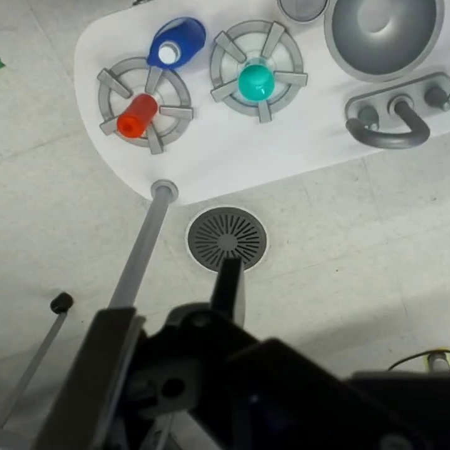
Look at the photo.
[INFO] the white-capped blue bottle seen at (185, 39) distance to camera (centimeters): 54.0
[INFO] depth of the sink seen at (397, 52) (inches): 26.2
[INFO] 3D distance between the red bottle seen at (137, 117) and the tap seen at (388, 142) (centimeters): 31.0
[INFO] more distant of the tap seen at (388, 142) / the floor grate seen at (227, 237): floor grate
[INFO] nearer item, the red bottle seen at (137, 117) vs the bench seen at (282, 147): red bottle
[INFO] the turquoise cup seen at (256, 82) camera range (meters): 0.572
